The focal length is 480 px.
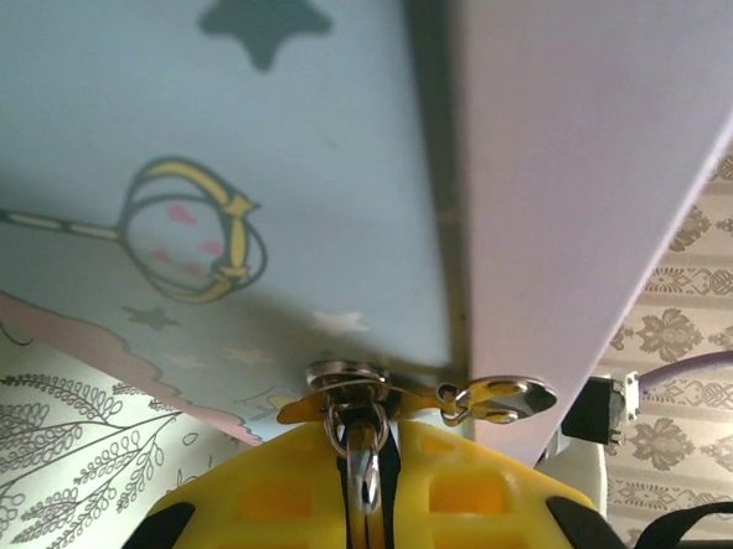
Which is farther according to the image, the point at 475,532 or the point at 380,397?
the point at 380,397

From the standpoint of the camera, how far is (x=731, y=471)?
60.0 cm

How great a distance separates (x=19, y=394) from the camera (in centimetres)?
8.2

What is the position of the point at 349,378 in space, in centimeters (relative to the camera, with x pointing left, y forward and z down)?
(0.3, 7.7, 1.6)

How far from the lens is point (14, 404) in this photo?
0.081 meters

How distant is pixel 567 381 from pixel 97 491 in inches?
3.77

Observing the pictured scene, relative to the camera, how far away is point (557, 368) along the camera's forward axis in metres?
0.074

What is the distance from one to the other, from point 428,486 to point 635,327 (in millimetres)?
646

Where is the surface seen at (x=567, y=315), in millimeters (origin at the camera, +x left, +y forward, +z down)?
(-25, 61, 5)

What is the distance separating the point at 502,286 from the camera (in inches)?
2.22

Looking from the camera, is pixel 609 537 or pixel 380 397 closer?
pixel 609 537

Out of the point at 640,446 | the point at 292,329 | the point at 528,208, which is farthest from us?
the point at 640,446

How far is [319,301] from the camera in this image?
0.061 metres

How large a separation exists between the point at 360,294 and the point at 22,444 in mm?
70

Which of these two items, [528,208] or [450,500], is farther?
[450,500]

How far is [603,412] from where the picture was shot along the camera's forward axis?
175 mm

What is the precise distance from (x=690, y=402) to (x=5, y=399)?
72.1cm

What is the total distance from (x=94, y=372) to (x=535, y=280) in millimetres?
89

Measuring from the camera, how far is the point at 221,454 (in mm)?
147

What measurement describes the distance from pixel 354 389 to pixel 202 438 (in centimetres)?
7.9

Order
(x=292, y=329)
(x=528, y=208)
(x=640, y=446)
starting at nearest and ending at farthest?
(x=528, y=208) → (x=292, y=329) → (x=640, y=446)

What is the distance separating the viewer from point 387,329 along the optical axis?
6.5 centimetres

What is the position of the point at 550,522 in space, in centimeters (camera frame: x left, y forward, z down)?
(-2.2, 5.9, 3.0)
